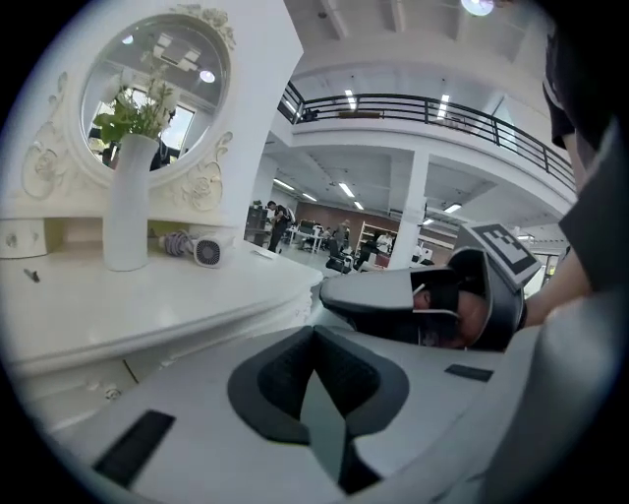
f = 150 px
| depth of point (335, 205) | 469 cm |
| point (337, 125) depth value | 213 cm |
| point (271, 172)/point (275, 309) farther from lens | point (271, 172) |
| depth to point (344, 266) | 318 cm |
